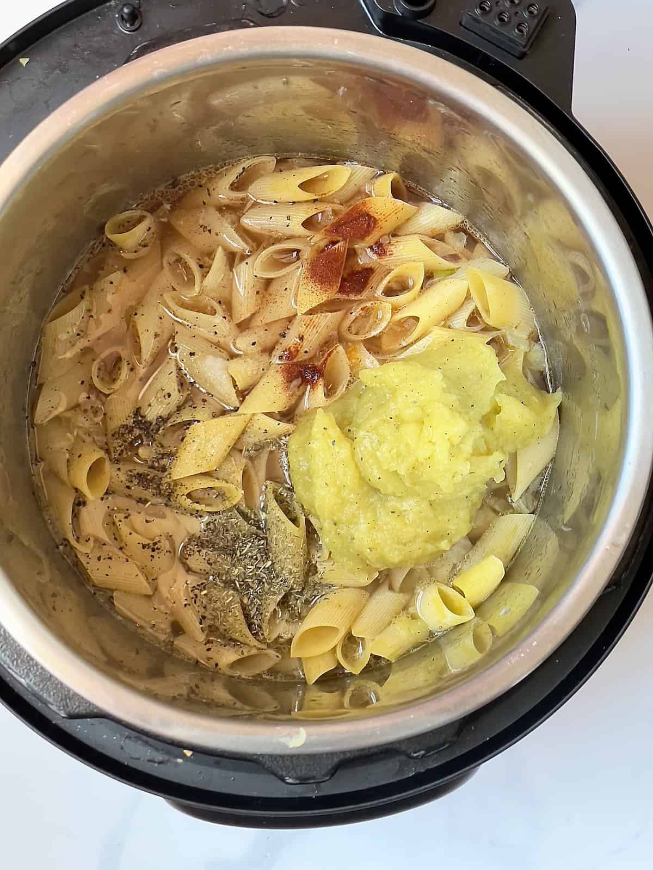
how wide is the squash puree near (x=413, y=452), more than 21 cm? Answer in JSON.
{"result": false}

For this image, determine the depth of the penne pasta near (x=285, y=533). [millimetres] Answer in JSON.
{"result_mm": 403}

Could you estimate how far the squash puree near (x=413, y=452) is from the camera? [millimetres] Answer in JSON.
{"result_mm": 374}

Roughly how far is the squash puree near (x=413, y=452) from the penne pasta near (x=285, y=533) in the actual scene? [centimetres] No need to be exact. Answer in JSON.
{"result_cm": 6}

